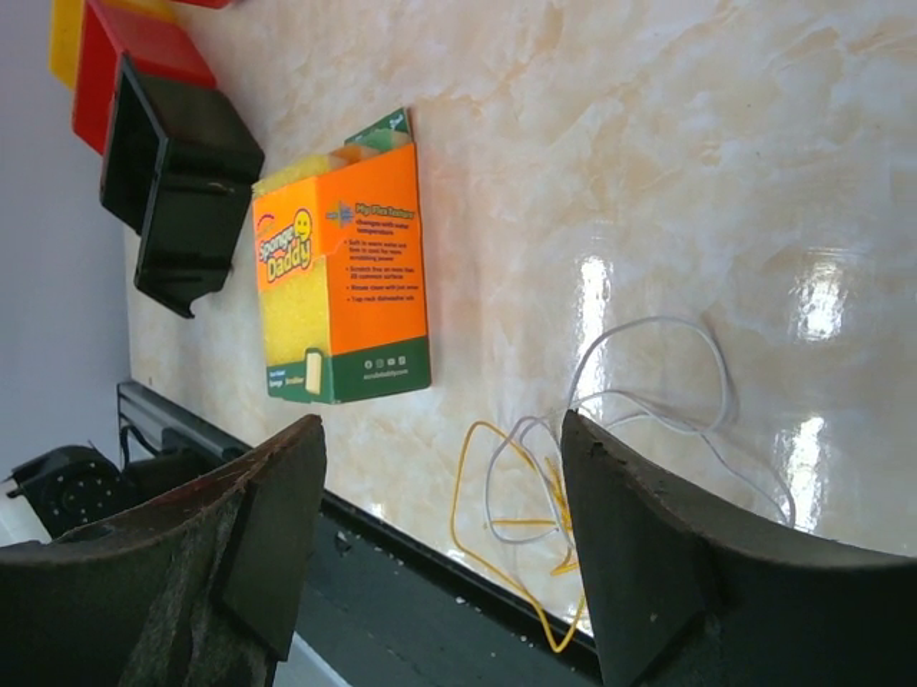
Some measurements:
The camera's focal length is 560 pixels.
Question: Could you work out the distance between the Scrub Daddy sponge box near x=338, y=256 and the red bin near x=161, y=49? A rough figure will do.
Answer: ~35cm

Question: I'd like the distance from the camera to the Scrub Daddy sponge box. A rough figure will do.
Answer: ~28cm

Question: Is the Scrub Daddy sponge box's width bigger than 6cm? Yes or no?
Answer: yes

